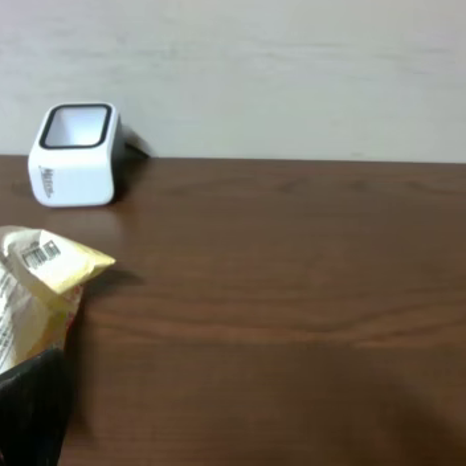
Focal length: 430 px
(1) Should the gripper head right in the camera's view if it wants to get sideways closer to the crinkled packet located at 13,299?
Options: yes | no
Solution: no
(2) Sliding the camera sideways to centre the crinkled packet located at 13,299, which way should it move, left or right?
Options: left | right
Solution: left
